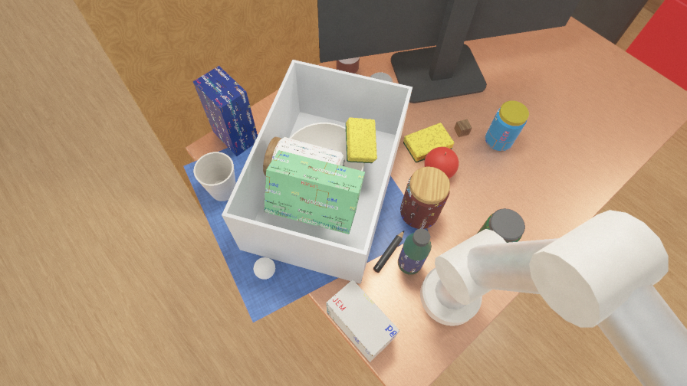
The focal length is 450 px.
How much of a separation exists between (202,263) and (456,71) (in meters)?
1.234

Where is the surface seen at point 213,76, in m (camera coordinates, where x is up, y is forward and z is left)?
(0.240, 0.915, 0.266)

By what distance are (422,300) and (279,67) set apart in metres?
0.993

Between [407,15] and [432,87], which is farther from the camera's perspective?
[432,87]

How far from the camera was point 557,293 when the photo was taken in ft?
1.542

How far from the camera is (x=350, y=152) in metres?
0.885

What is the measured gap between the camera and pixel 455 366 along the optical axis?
5.374 ft

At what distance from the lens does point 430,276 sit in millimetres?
873

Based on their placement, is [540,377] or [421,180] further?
[540,377]

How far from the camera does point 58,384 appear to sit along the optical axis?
5.199 ft

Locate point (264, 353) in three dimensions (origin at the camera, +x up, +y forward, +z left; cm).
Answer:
(-59.2, 164.6, 29.3)

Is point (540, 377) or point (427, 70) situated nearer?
point (427, 70)

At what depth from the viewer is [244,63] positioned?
1403 millimetres

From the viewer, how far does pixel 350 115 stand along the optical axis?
3.438ft

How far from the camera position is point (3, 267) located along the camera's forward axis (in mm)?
1778

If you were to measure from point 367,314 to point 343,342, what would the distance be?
94.3 centimetres

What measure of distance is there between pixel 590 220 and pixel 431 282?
0.421m
